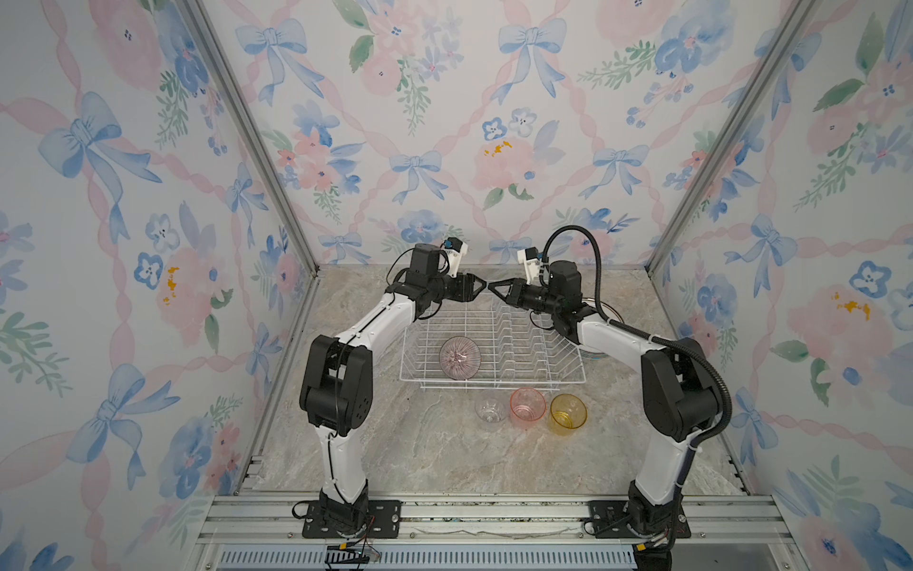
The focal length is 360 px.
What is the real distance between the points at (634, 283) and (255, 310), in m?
1.150
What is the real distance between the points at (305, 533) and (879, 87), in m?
1.316
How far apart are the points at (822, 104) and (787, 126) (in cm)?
7.9
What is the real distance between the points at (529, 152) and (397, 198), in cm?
40.0
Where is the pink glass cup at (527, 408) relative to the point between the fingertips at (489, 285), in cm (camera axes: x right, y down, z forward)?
9.7, 31.3, 1.4
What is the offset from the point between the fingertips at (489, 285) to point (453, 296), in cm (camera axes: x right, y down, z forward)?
-9.0, 2.8, -4.9
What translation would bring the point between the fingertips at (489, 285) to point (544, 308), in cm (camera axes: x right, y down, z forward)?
11.8, 5.6, -8.5
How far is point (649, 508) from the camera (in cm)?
64.5
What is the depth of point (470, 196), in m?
1.059
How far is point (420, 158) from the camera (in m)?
0.973
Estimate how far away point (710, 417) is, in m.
0.523
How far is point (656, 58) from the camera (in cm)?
78.9
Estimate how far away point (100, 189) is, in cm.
51.4
